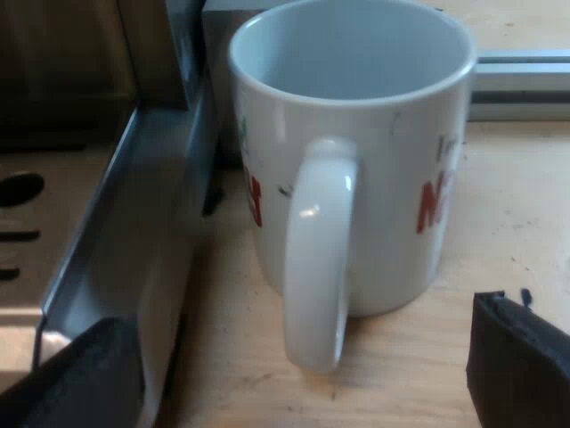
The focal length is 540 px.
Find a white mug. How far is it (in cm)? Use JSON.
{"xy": [357, 161], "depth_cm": 16.2}
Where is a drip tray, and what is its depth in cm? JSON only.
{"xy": [55, 210], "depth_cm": 18.0}
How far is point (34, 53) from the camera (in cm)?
22.0
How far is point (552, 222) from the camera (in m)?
0.253
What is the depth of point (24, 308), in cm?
14.8
